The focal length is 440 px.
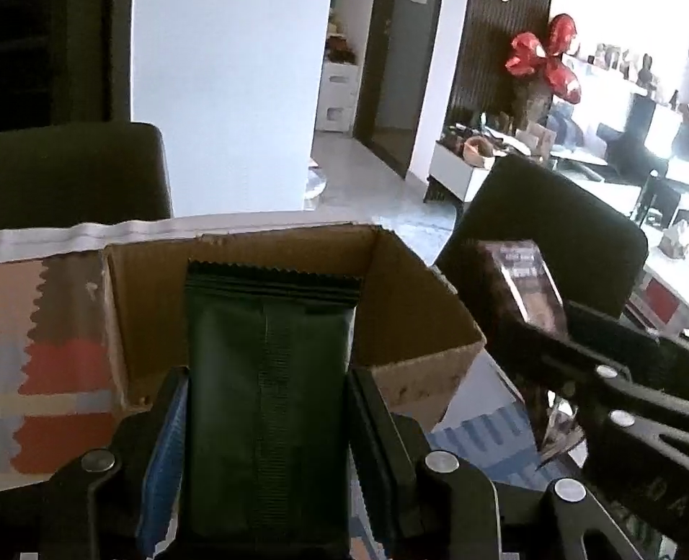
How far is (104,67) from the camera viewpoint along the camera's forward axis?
1099mm

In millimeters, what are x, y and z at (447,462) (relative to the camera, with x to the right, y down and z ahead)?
(21, 34, 78)

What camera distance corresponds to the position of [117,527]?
0.06 m

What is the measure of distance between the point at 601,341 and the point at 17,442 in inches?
16.25

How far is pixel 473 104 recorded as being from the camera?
2.48 metres

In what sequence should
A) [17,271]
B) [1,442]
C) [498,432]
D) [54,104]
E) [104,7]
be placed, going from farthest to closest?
[54,104]
[104,7]
[17,271]
[498,432]
[1,442]

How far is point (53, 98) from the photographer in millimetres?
1189

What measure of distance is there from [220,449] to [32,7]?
63.27 inches

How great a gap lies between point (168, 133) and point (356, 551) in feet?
4.24

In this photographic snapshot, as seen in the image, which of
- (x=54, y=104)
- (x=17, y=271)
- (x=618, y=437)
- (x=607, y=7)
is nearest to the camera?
(x=618, y=437)

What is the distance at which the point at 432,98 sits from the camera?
8.470 ft

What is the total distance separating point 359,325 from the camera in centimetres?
43.4

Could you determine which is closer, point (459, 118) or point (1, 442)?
point (1, 442)

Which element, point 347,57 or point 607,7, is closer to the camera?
point 607,7

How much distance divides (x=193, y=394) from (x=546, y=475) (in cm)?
39.4

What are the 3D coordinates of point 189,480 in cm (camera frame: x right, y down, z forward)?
(-3.6, 5.0, 9.7)

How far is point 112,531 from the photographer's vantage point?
0.185 ft

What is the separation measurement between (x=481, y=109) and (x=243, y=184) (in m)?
1.76

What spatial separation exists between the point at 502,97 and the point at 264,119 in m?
1.83

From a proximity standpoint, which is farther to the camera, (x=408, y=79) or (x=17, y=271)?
(x=408, y=79)

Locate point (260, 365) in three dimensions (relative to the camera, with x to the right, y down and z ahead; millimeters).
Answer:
(-22, 23, 114)

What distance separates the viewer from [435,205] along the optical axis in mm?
2744

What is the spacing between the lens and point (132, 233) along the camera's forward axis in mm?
570
